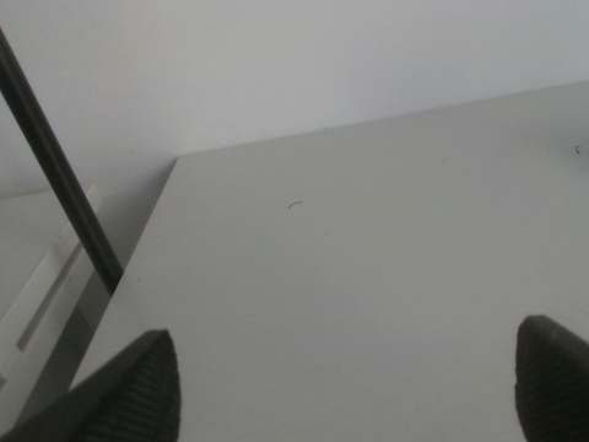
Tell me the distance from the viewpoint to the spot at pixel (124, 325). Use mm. approximately 430 mm
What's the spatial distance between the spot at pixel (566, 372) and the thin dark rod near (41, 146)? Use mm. approximately 413 mm
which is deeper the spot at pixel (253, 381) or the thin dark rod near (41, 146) the thin dark rod near (41, 146)
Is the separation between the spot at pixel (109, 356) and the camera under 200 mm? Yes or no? no
